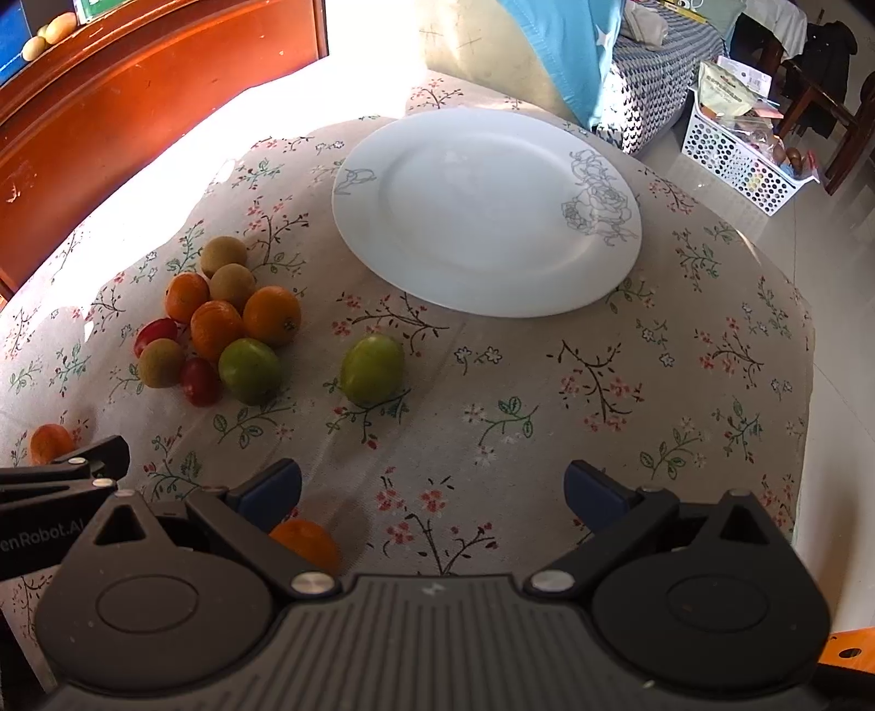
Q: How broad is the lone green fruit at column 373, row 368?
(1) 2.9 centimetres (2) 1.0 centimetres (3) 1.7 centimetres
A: (1)
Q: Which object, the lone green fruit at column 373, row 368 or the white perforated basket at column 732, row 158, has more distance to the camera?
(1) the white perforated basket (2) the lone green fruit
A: (1)
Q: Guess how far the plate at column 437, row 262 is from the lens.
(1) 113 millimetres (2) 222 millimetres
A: (2)
